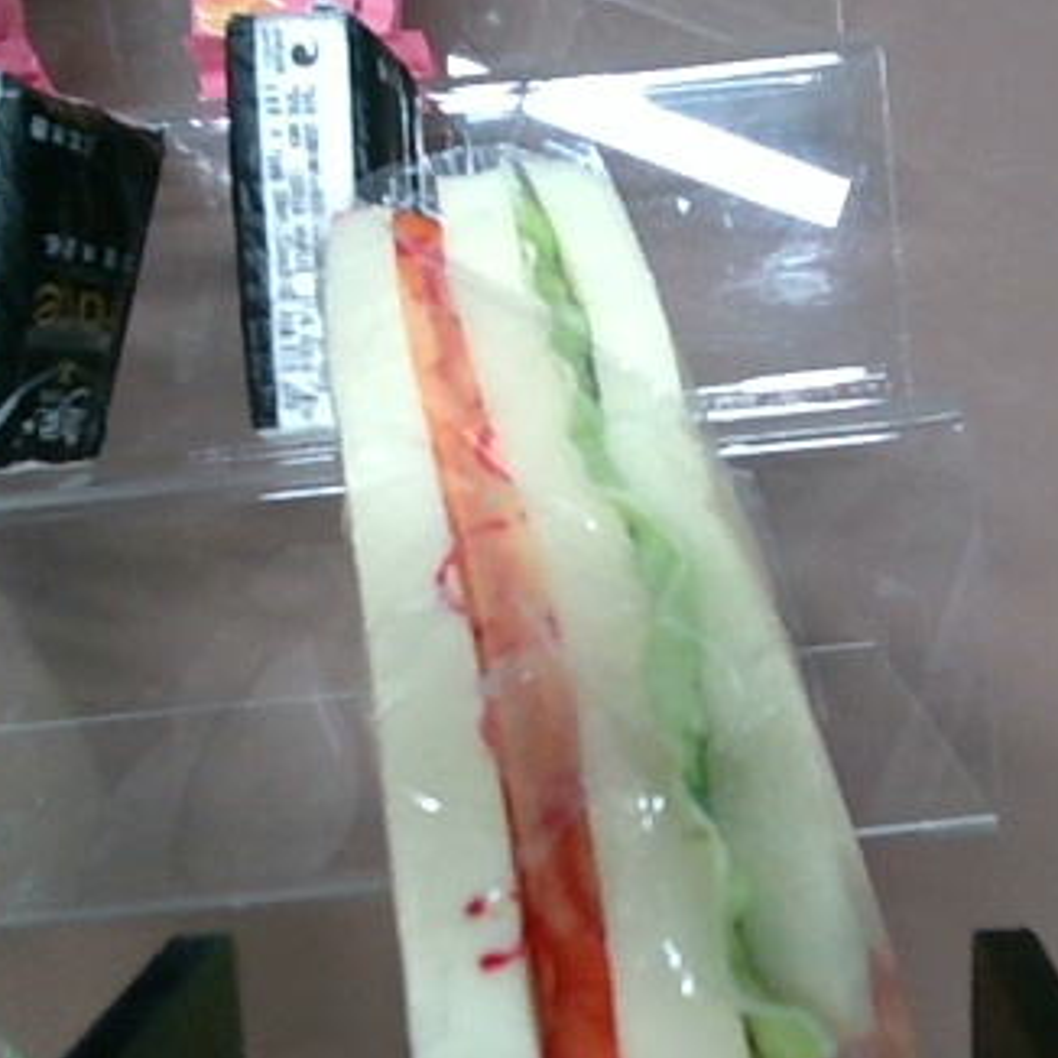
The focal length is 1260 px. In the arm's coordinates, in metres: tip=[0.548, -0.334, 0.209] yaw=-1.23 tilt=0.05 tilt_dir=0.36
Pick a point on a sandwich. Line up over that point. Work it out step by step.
Sandwich: at (657, 1014)
Where the gripper would land: (617, 944)
Error right in the image ≈ 0.007 m
Error up in the image ≈ 0.007 m, ignoring height (the point only appears below the landing spot because of the viewpoint)
Image right, in the arm's axes = (cos(yaw), sin(yaw)) = (cos(-1.23), sin(-1.23)) = (0.334, -0.942)
Image up, in the arm's axes = (-sin(yaw), cos(yaw)) = (0.942, 0.334)
Move = error right × image right + error up × image up = 0.007 × (0.334, -0.942) + 0.007 × (0.942, 0.334) = (0.009, -0.004) m
New position = tip + move = (0.548, -0.334) + (0.009, -0.004) = (0.557, -0.338) m
Distance to move = √(0.009² + (-0.004)²) = 0.010 m
Lined up to begin with (within 0.02 m)? 0.010 < 0.02, so yes
